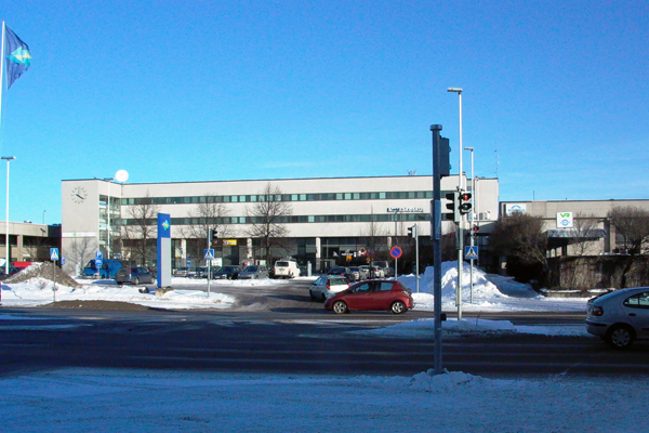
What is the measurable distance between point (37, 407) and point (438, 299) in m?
5.80

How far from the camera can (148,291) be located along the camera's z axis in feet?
129

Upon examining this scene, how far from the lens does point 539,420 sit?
22.7 ft

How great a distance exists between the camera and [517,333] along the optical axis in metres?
16.9

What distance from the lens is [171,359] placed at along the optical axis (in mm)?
12789

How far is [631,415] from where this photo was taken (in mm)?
7215

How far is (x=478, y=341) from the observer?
1593 cm

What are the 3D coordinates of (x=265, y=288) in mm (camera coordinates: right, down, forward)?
(-4665, 5692, 47406)

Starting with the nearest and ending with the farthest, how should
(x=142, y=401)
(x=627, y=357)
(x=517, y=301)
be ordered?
(x=142, y=401), (x=627, y=357), (x=517, y=301)

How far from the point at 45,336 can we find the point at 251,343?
619 centimetres

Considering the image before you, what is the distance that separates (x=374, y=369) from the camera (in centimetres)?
1146

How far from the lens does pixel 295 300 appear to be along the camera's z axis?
36250 millimetres

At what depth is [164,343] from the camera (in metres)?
15.5

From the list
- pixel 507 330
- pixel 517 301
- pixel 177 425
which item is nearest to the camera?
pixel 177 425

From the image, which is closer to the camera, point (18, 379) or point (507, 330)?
point (18, 379)

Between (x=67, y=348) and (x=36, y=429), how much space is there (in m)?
8.86

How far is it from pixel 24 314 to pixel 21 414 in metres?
19.6

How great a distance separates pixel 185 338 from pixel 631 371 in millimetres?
11106

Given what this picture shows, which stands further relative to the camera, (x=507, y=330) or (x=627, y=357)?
(x=507, y=330)

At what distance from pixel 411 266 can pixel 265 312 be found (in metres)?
44.7

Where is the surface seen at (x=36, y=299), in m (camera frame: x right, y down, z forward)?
(-17.08, 4.90, 35.50)

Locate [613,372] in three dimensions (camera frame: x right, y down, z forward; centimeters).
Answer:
(528, 285, 1094)
